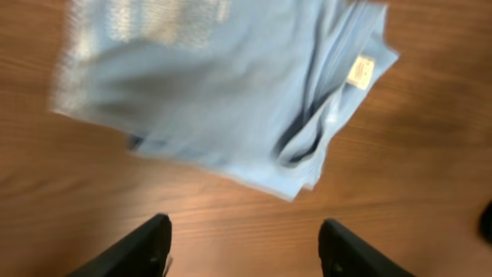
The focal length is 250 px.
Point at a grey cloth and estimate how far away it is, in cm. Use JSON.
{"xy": [211, 75], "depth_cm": 22.3}
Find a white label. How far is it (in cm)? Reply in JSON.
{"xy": [359, 77], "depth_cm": 21.6}
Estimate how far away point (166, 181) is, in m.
0.256
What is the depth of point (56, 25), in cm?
19.1
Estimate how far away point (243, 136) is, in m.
0.237
